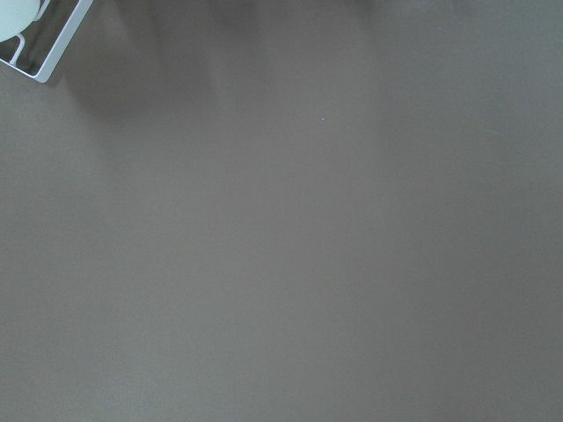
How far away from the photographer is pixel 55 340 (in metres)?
0.351

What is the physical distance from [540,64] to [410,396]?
0.311 meters

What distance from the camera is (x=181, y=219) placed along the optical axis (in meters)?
0.353

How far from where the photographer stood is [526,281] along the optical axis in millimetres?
354

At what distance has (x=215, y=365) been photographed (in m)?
0.352

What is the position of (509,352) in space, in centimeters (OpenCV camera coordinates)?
(19.7, 12.0, 35.3)

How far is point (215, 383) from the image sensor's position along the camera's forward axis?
1.153 feet

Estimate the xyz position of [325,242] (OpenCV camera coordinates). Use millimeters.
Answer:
(38, 25, 354)

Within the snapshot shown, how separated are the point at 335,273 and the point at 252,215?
87mm

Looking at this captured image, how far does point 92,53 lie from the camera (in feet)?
1.159

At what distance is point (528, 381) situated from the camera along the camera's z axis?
0.353 meters

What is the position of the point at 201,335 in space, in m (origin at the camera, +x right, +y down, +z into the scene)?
(-0.069, 0.105, 0.352)

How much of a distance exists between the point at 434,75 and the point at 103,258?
32.7cm

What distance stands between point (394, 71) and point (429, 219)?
0.433ft

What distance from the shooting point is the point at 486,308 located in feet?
1.161

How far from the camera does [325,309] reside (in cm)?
35.3

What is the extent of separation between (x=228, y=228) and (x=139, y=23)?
19.4 cm

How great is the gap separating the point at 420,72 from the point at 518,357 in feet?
0.858
